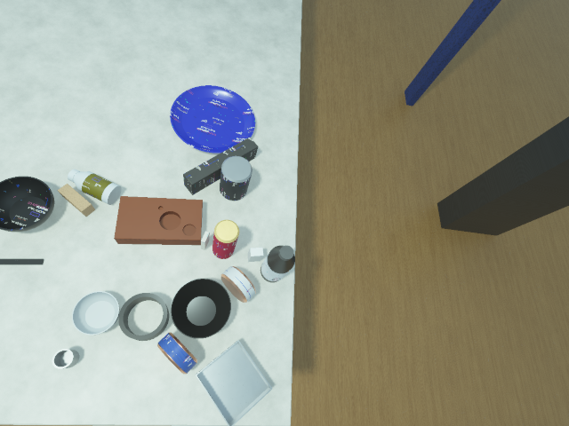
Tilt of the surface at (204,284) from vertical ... 27 deg
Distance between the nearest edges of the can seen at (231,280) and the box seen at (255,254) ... 5 centimeters
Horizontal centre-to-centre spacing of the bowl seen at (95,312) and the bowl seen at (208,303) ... 21 centimeters
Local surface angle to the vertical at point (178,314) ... 27 deg
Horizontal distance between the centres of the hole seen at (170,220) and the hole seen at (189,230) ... 5 centimeters
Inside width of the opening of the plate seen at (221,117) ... 23 centimeters
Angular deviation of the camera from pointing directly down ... 27 deg
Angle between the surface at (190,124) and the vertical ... 90 deg
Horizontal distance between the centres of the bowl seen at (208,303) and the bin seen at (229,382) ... 16 centimeters
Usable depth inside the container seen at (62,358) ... 3 centimeters
